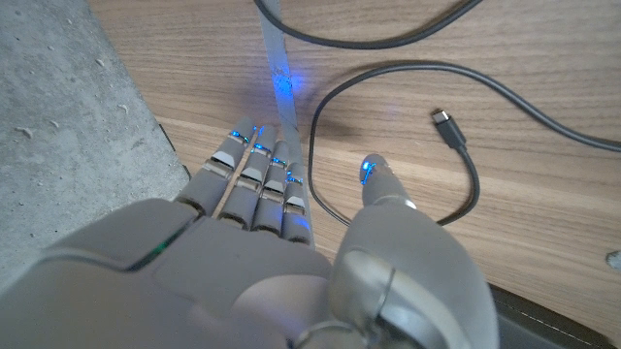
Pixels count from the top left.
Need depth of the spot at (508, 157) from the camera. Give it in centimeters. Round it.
15 centimeters
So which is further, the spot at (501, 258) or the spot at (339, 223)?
The spot at (339, 223)
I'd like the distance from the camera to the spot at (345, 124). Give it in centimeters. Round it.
18 centimeters
